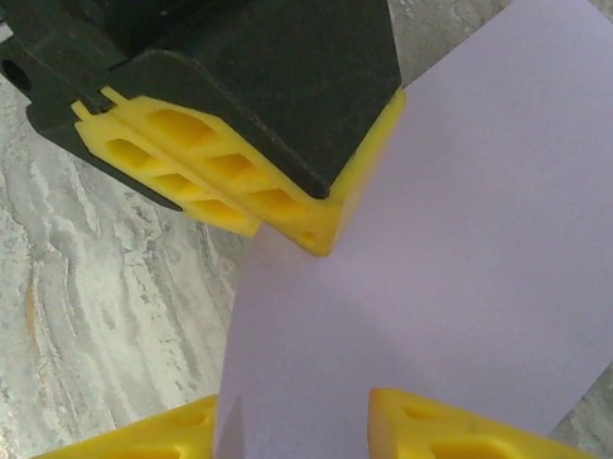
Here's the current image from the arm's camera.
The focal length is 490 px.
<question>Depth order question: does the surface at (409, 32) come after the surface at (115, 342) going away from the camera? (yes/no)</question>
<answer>Yes</answer>
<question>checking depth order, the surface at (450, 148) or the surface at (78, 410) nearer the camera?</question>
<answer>The surface at (78, 410)</answer>
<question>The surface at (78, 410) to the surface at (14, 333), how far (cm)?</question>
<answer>3.1 cm</answer>
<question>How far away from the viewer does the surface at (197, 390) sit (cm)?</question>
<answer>14.2 cm</answer>
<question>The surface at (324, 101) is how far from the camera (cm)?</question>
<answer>8.2 cm</answer>
